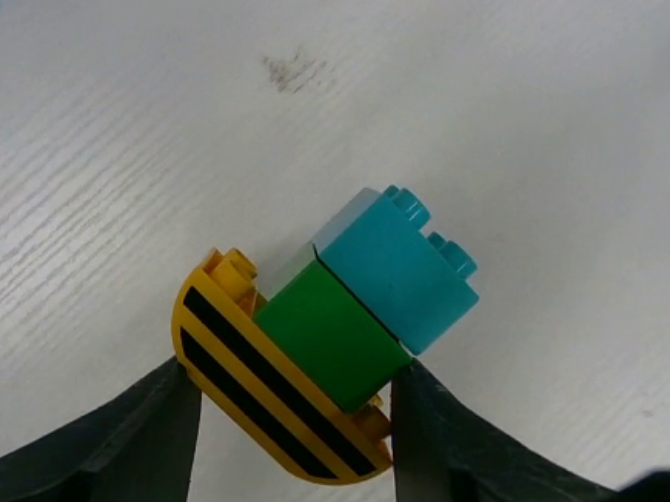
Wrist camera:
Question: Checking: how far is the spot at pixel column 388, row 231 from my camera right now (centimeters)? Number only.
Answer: 13

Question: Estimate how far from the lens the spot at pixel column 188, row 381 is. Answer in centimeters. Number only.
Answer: 13

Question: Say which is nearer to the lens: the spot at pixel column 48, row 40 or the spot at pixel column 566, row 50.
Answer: spot at pixel column 48, row 40

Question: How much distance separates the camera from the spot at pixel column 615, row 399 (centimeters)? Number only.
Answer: 22

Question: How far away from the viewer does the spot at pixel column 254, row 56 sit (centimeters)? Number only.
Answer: 20

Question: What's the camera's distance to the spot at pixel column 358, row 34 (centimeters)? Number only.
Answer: 20

